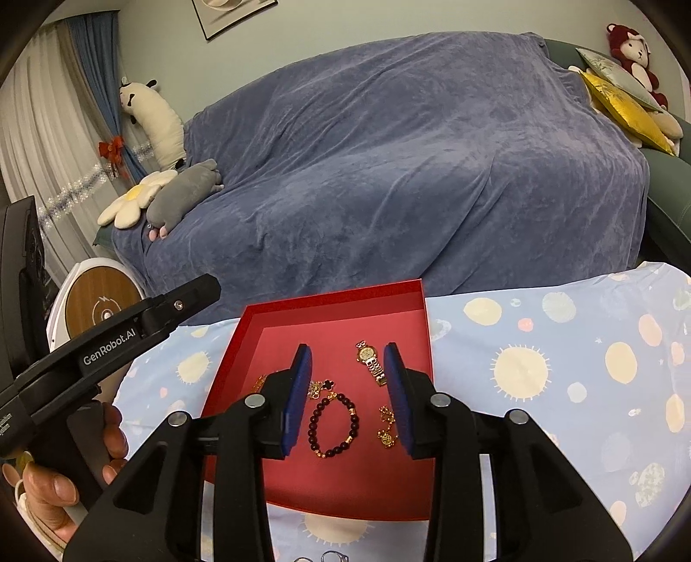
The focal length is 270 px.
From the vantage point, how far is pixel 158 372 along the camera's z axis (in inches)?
14.46

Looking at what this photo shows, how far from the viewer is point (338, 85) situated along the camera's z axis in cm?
88.0

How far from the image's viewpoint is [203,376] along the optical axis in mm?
337

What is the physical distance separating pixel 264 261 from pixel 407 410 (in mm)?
815

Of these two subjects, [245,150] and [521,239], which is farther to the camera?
[245,150]

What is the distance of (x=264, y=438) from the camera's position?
0.066 meters

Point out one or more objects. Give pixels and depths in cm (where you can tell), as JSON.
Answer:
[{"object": "black clover pendant necklace", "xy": [324, 385]}, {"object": "dark bead bracelet", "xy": [332, 422]}, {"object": "red tray", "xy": [328, 298], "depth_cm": 32.2}, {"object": "gold watch", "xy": [370, 361], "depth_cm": 27.9}]

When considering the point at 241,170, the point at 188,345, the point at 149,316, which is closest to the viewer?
the point at 149,316

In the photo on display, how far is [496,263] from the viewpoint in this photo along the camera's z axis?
65.0 centimetres

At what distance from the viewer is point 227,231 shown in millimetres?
818

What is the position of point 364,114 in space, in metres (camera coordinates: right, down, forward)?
(0.071, -0.638, 0.881)

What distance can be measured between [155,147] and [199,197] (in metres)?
0.826

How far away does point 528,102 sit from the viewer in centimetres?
67.4

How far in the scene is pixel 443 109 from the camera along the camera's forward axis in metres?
0.806

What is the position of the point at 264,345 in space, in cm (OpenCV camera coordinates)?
(-11.3, 9.0, 35.2)

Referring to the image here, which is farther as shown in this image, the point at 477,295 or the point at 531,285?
the point at 531,285

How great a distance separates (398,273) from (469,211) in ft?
0.854

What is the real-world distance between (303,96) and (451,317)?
3.554ft
